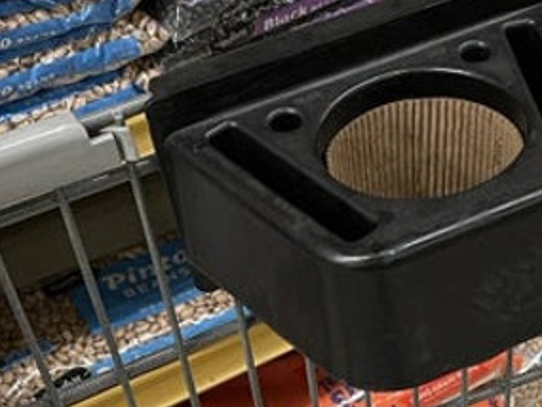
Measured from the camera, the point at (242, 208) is 29.4 inches away.
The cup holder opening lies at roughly 32.1 inches from the camera.
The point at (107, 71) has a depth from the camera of 48.2 inches.
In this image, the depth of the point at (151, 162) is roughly 30.8 inches.
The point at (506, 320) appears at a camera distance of 29.5 inches.
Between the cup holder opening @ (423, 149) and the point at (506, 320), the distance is 3.8 inches.
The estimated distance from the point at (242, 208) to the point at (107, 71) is 19.9 inches.
